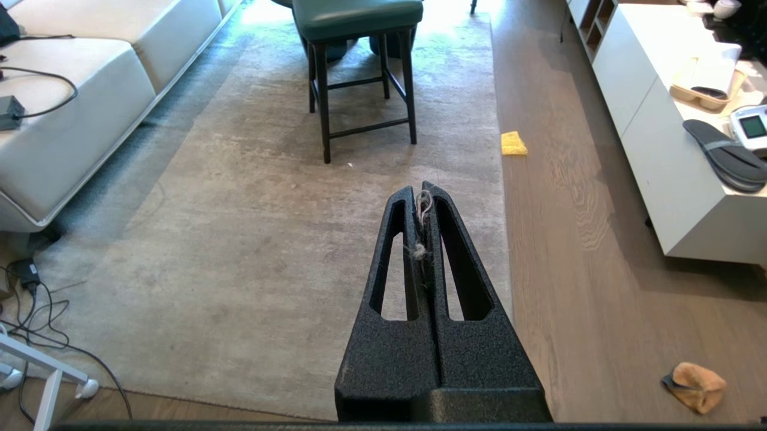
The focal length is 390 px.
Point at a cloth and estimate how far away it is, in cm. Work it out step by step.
Position in the image: (695, 387)
Endpoints: (681, 402), (708, 369)
Size in pixels = √((708 - 681)² + (402 - 369)²) = 43 px
Actual size ≈ 11.6 cm
Distance from the camera = focal length × actual size / size in pixels = 390 × 11.6 / 43 = 105.2 cm
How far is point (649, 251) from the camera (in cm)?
138.5
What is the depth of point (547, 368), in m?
1.133
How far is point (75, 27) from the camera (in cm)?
164.5
